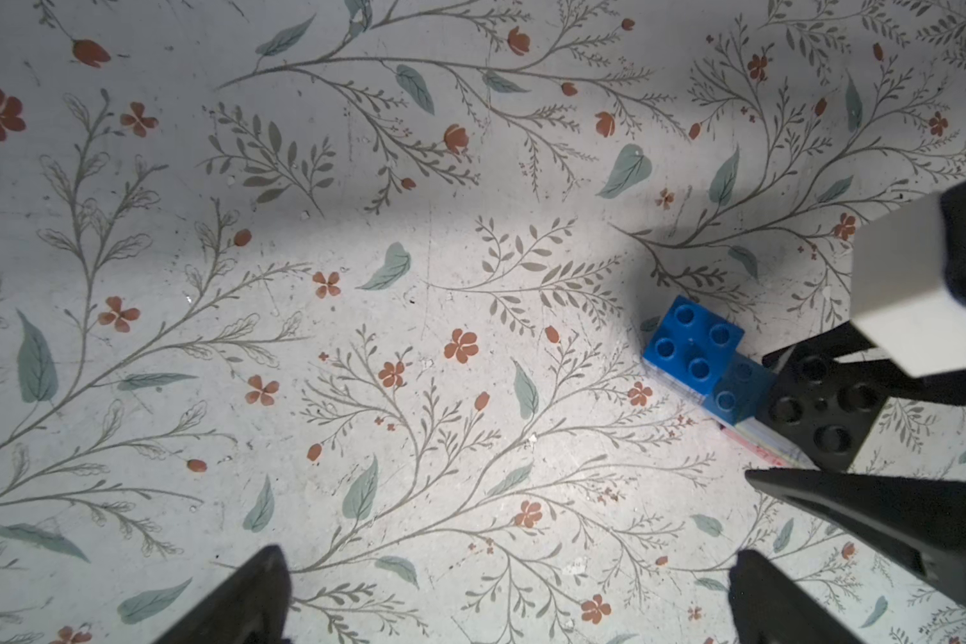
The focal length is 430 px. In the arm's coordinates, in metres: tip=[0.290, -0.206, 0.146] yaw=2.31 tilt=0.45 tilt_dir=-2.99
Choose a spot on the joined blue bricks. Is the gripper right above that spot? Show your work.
Joined blue bricks: at (693, 344)
Going straight down, the gripper lands at: (456, 408)
Offset right in the picture ≈ 0.096 m
Offset up in the picture ≈ 0.034 m
Picture right, in the arm's axes = (cos(yaw), sin(yaw)) = (cos(2.31), sin(2.31)) = (-0.674, 0.739)
Picture up, in the arm's axes = (-sin(yaw), cos(yaw)) = (-0.739, -0.674)
Move = offset right × picture right + offset up × picture up = 0.096 × (-0.674, 0.739) + 0.034 × (-0.739, -0.674) = (-0.090, 0.048) m
Target = tip + move = (0.290, -0.206) + (-0.090, 0.048) = (0.200, -0.158) m
Length of the move = √((-0.090)² + 0.048²) = 0.102 m
Lined up (within 0.02 m)? 0.102 ≥ 0.02, so no
